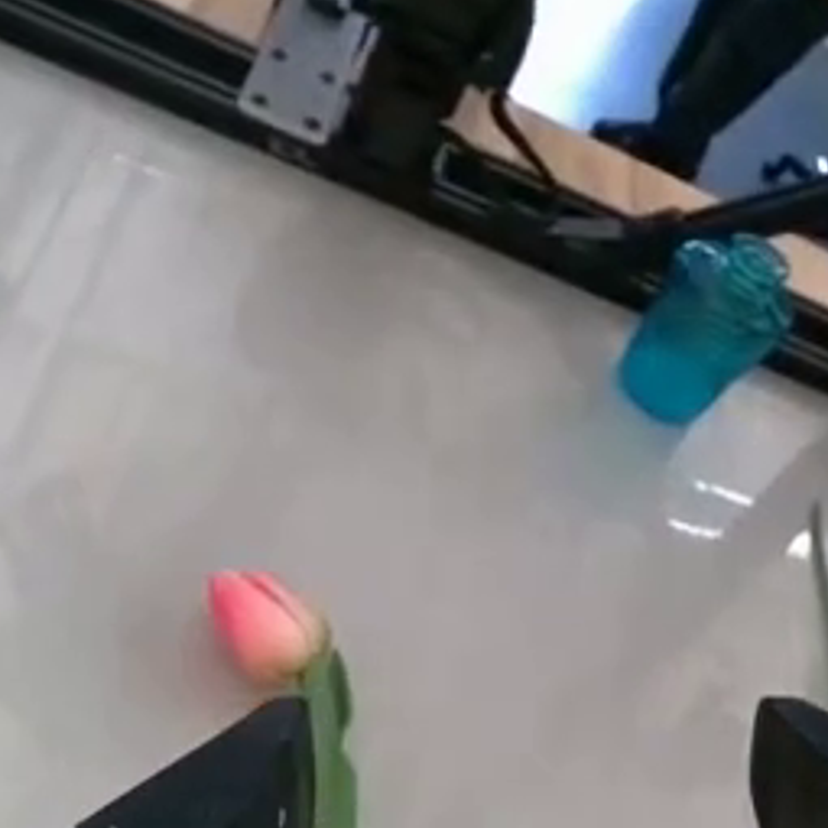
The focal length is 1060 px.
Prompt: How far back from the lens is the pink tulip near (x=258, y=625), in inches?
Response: Roughly 14.3 inches.

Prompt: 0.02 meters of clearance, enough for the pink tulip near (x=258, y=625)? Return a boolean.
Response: False

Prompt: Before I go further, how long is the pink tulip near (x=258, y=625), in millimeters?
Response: Roughly 44 millimeters.

